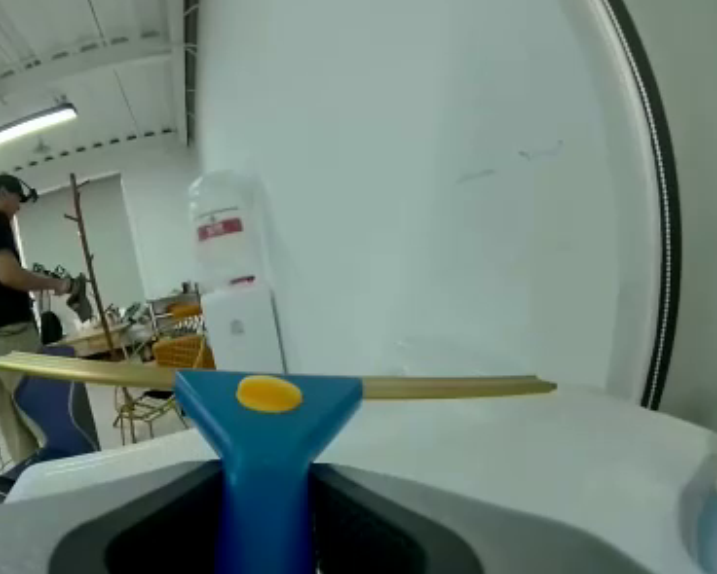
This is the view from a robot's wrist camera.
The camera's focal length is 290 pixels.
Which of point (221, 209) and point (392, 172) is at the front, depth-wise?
point (392, 172)
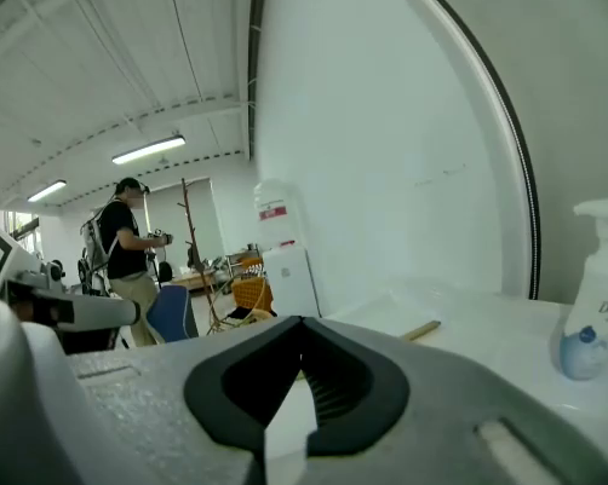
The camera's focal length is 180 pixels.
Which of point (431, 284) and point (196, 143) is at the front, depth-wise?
point (431, 284)
